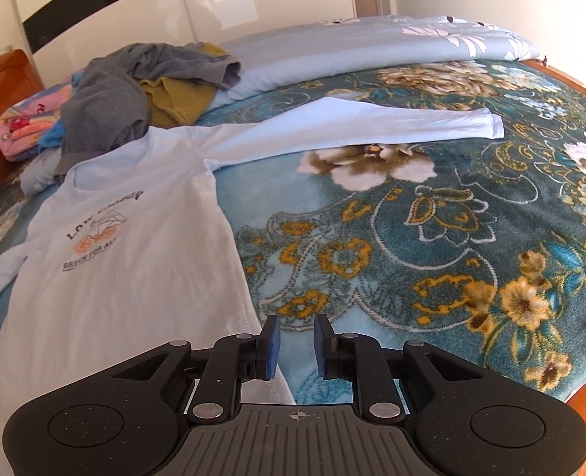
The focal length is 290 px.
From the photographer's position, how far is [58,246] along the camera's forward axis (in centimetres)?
31.1

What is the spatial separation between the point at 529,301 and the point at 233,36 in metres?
1.94

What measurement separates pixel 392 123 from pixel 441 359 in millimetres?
327

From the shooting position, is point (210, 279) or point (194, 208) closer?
point (210, 279)

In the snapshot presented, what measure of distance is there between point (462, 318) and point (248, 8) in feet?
6.39

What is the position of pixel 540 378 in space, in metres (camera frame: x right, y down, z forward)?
(0.156, 0.085, 0.123)

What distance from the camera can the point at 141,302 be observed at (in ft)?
0.70

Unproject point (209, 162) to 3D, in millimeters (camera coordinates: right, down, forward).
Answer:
(-98, -89, 335)

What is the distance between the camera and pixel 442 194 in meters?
0.24

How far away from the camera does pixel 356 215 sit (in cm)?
24.2

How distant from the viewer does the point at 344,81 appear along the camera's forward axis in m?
0.51

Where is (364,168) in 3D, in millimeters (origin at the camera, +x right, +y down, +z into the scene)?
(71, -70, 285)

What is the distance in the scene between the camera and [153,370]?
0.245ft

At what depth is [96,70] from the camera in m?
0.40

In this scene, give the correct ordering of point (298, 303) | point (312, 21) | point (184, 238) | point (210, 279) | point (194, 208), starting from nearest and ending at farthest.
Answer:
1. point (298, 303)
2. point (210, 279)
3. point (184, 238)
4. point (194, 208)
5. point (312, 21)

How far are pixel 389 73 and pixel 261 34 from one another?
0.92 meters

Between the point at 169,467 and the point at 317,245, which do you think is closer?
the point at 169,467

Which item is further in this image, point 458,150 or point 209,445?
point 458,150

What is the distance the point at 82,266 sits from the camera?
10.56 inches

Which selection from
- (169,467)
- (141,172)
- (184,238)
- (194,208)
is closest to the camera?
(169,467)

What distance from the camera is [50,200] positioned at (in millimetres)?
376

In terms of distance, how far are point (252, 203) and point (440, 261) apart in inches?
6.88

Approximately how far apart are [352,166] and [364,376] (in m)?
0.25
